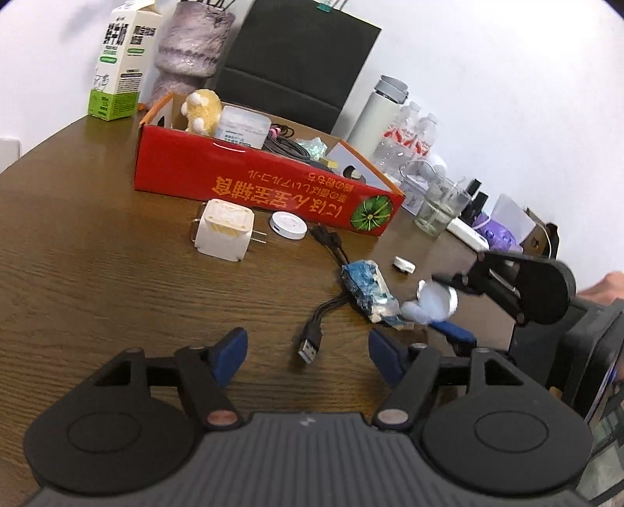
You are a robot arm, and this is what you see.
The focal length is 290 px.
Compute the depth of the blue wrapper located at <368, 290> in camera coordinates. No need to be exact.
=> 25 centimeters
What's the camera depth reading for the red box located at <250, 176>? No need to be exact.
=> 28 centimeters
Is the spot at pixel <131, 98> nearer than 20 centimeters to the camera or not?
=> No
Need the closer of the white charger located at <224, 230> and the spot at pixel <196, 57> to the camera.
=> The white charger located at <224, 230>
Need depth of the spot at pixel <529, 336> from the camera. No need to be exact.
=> 16 centimeters
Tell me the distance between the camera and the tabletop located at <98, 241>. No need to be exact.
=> 19 centimeters
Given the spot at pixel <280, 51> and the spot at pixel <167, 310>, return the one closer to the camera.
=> The spot at pixel <167, 310>
